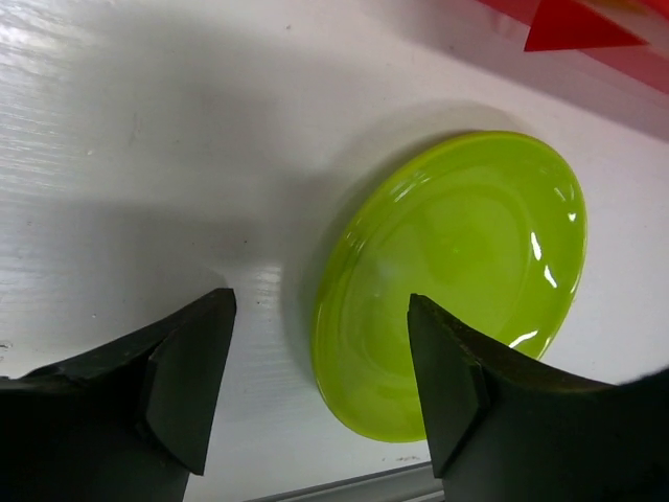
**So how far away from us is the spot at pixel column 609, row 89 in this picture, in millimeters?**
197

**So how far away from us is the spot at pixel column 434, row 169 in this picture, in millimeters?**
156

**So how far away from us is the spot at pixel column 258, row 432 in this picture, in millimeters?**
180

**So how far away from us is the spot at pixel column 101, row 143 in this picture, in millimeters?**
116

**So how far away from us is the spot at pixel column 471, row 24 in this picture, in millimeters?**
152

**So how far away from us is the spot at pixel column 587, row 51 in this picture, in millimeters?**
177

